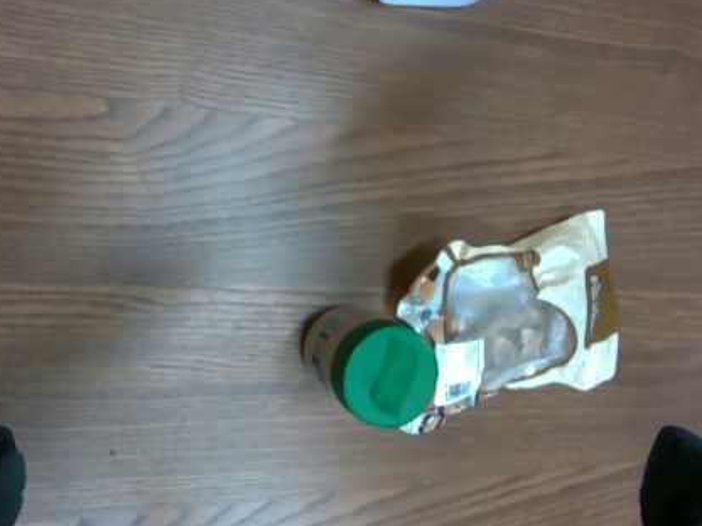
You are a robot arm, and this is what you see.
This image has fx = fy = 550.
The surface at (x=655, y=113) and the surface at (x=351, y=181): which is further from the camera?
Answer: It's the surface at (x=655, y=113).
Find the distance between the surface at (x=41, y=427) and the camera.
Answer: I'd estimate 0.342 meters.
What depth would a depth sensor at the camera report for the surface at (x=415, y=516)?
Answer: Roughly 0.456 meters.
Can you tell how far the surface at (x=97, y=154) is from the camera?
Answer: Estimated at 0.344 meters.
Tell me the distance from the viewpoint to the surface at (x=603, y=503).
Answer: Approximately 0.532 meters.
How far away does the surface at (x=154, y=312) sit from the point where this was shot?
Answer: The camera is 0.365 meters from the surface at (x=154, y=312).
